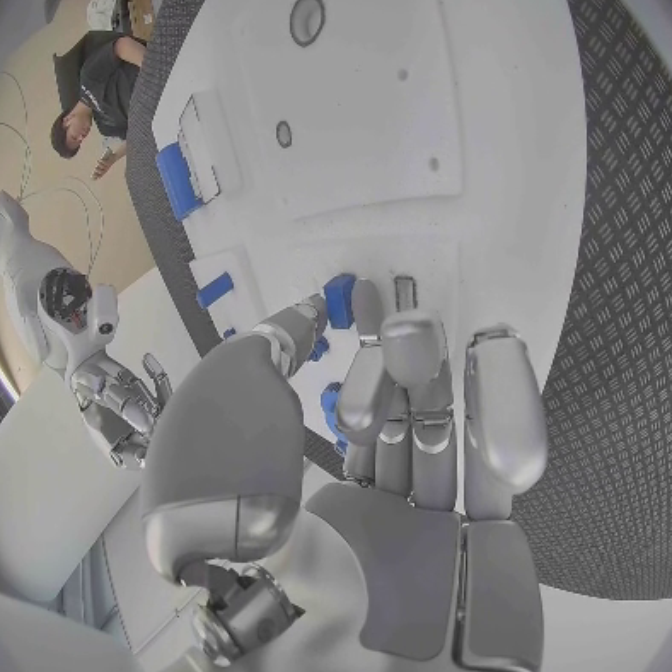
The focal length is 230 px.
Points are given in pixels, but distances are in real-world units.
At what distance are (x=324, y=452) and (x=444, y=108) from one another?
1.238 feet

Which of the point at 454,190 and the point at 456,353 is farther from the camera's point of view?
the point at 456,353

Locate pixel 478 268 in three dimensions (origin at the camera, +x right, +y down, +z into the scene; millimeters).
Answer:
(62, -24, 89)

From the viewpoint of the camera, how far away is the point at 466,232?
0.09m

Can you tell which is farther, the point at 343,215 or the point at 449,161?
the point at 343,215

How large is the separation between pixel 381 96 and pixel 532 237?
0.242 feet

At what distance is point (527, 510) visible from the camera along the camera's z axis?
0.13 meters

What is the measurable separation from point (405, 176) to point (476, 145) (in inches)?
1.20

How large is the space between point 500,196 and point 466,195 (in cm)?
1.4

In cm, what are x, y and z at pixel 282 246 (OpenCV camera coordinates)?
(-3.9, -5.3, 16.3)

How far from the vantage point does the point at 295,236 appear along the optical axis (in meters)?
0.15

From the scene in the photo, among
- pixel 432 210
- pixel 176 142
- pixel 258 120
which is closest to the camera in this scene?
pixel 432 210

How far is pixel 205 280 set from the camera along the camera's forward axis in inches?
10.30

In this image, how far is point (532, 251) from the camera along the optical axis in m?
0.07

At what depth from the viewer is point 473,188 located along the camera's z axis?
0.247 feet

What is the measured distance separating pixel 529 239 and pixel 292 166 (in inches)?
4.65

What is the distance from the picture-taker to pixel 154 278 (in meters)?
1.17

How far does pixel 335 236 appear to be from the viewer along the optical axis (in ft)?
0.42

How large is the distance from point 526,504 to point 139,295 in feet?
5.54

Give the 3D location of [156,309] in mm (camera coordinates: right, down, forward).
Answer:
(-1121, -149, 1199)

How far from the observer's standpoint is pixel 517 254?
75 millimetres

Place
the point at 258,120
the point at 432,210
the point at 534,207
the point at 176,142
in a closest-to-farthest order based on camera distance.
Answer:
1. the point at 534,207
2. the point at 432,210
3. the point at 258,120
4. the point at 176,142

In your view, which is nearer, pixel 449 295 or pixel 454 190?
pixel 454 190
